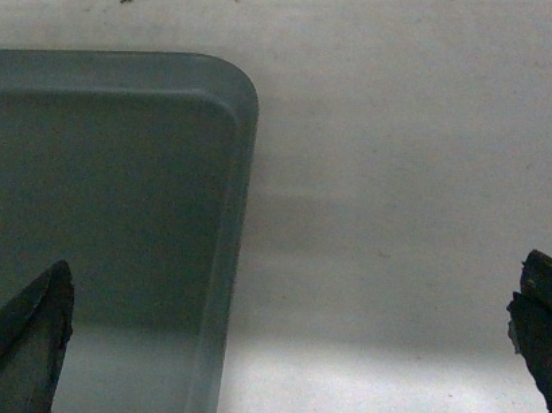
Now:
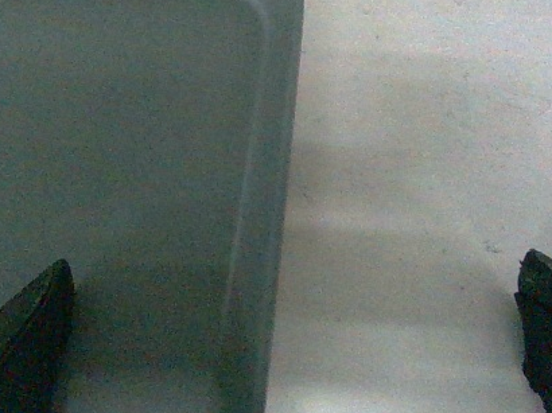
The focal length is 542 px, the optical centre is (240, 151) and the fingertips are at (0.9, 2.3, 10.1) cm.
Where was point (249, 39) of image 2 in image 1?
[225, 133]
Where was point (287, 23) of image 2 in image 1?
[249, 123]
